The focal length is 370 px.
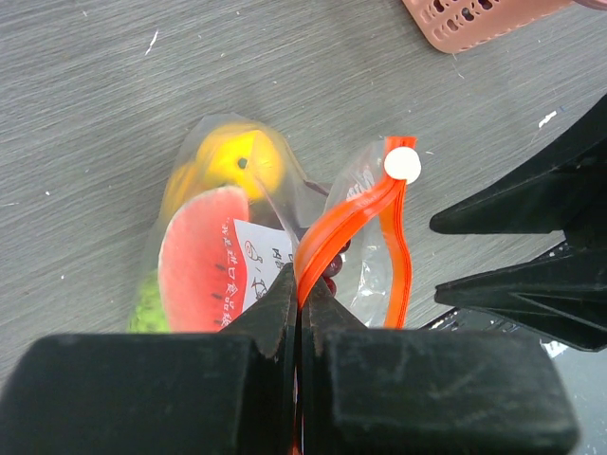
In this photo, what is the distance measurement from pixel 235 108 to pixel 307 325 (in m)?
0.304

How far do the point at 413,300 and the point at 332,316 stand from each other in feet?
1.144

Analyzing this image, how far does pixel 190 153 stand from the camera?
0.328 meters

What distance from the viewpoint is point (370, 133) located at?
1.275 feet

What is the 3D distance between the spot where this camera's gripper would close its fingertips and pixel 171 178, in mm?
225

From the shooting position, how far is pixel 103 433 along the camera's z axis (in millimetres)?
29

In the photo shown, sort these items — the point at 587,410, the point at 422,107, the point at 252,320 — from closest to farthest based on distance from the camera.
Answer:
1. the point at 252,320
2. the point at 422,107
3. the point at 587,410

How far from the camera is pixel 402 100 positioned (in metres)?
0.396

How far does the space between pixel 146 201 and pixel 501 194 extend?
0.930 ft

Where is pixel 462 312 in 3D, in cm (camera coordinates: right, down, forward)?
(18.7, 9.8, 43.5)

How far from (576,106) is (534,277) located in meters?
0.419

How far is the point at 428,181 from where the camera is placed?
0.411 m

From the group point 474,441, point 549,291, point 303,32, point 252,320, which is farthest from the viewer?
point 303,32

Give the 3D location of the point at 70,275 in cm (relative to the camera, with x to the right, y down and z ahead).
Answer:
(-20.4, 4.0, 32.2)

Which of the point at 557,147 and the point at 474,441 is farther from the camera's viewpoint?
the point at 557,147

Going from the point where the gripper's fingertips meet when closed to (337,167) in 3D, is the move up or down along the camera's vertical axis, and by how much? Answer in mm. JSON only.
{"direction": "up", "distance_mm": 80}

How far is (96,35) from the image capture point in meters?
0.315

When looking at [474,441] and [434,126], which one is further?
[434,126]

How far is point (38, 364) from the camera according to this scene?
3.3cm

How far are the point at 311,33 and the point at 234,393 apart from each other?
392mm

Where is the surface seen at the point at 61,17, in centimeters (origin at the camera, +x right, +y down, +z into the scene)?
(-20.3, -17.7, 30.8)

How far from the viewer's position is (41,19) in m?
0.304

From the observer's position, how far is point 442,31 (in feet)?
1.226

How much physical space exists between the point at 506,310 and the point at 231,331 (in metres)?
0.167

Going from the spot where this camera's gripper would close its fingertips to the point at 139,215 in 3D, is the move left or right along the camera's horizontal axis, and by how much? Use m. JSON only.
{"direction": "left", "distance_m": 0.146}

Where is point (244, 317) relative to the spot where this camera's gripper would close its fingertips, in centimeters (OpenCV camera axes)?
(-1.3, 0.5, -5.7)

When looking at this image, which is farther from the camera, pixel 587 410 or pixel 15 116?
pixel 587 410
